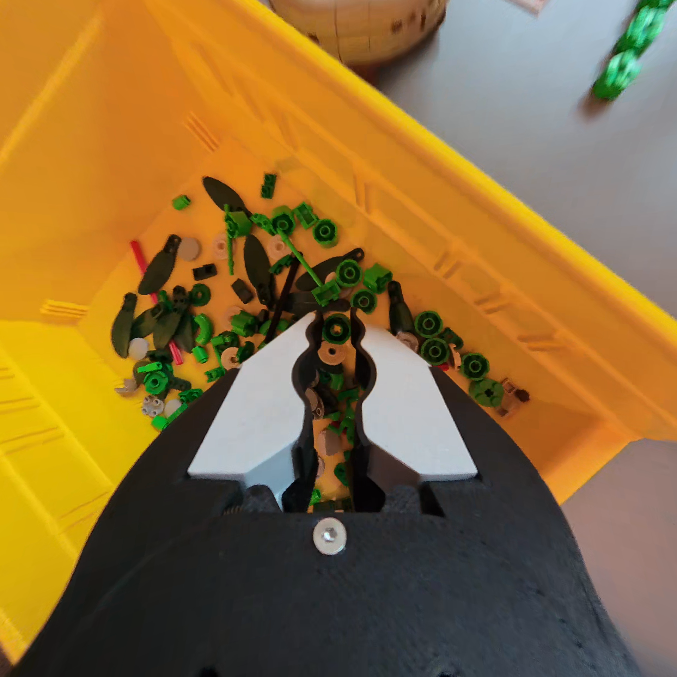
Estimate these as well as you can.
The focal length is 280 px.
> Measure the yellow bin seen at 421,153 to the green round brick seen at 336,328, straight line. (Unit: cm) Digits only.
8.6
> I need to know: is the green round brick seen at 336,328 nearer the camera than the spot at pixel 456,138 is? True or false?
True
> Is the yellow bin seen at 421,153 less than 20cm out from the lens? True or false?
True
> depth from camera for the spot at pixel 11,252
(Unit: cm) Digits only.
15.8
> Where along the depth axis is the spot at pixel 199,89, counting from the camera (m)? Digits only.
0.164
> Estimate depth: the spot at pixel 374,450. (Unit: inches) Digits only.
2.7
